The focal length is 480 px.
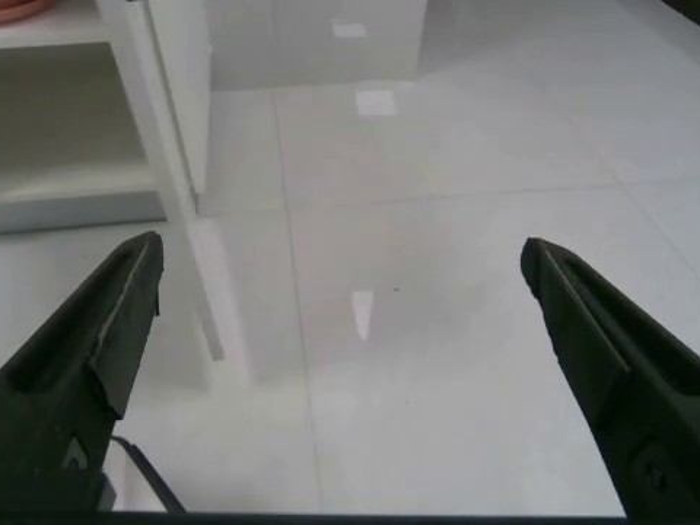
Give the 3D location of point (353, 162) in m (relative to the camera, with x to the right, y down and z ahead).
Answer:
(0.005, -0.232, 1.117)

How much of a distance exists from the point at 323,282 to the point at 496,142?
23.44 inches

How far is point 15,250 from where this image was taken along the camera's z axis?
89.9cm

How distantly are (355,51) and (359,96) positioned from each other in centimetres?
13.9

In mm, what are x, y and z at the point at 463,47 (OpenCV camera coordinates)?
(338, -652, 1476)

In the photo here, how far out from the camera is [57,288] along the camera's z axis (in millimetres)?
842

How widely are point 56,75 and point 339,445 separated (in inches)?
41.13

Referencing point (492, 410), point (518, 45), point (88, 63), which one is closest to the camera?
point (492, 410)

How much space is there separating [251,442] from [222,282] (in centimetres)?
30.8

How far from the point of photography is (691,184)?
1.119m

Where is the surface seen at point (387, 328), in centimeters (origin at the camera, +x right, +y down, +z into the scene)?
(6.2, 11.6, 84.1)

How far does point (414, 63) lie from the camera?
4.519 ft

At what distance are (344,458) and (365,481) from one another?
4.2 cm

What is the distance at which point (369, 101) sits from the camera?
1.277 m

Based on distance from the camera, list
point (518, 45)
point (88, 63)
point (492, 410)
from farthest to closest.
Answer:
point (518, 45) > point (88, 63) > point (492, 410)

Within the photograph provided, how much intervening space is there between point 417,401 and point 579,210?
0.581m

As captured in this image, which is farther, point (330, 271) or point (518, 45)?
point (518, 45)

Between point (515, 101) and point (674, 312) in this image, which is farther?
point (515, 101)

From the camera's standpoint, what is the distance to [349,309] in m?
0.862

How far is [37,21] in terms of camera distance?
0.671m

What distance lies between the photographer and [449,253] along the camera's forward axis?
0.957 meters

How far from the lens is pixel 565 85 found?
4.470 feet

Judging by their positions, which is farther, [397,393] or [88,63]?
[88,63]
